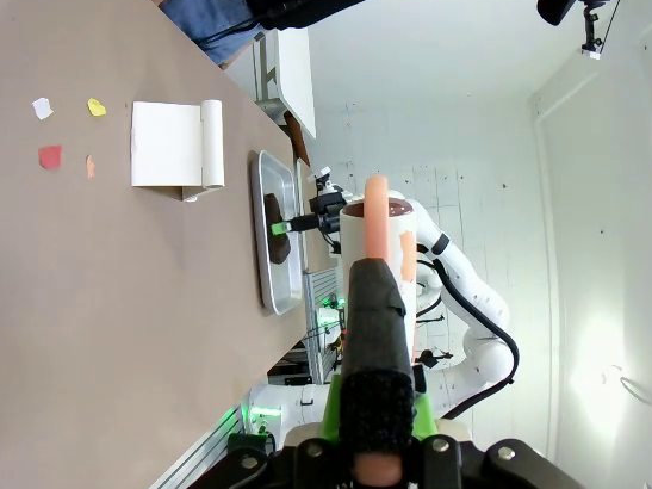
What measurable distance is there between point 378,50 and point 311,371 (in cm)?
243.0

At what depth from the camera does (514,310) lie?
12.246 ft

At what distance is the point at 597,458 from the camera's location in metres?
2.661

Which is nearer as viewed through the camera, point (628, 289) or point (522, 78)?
point (628, 289)

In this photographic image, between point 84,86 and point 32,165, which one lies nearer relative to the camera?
point 32,165

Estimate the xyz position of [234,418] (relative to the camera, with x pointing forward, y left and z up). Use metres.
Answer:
(1.009, 0.233, -0.432)

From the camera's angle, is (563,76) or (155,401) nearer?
(155,401)

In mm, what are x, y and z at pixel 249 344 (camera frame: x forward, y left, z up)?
(799, 146, -188)

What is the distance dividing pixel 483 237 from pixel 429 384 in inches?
119.39

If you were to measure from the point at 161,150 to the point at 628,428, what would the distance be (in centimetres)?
317.7

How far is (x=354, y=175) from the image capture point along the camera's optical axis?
13.375 ft

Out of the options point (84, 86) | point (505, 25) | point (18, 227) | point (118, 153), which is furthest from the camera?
point (505, 25)

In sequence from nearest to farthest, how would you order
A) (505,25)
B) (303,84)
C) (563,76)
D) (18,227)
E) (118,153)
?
(18,227)
(118,153)
(303,84)
(505,25)
(563,76)

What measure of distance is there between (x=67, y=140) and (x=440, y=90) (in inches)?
151.56

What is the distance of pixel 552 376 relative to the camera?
364.4 centimetres

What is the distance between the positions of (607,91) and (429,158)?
6.002 feet

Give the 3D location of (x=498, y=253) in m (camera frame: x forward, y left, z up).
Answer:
(3.780, -1.592, -0.077)

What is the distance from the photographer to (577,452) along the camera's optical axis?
3.054 metres

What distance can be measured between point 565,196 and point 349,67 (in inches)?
84.08

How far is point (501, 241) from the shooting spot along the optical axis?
3.779m

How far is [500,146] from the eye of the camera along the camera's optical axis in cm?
381.2

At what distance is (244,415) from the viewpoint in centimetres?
105.9

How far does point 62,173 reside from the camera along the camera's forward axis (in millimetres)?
340
